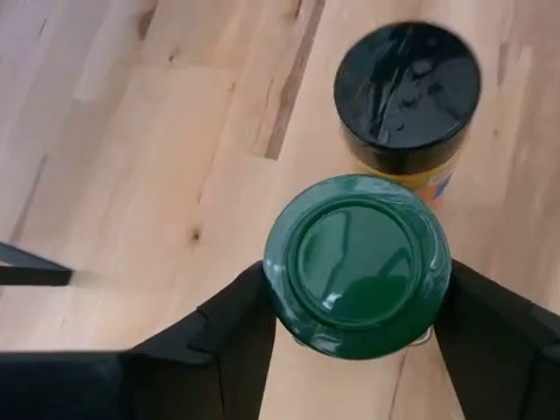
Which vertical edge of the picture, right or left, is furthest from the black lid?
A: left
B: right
A: left

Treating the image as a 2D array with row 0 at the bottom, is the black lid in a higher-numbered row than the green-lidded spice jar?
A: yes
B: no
A: yes

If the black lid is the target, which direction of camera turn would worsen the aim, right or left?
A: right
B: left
B: left

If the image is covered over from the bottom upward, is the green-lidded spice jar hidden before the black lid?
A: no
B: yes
B: yes

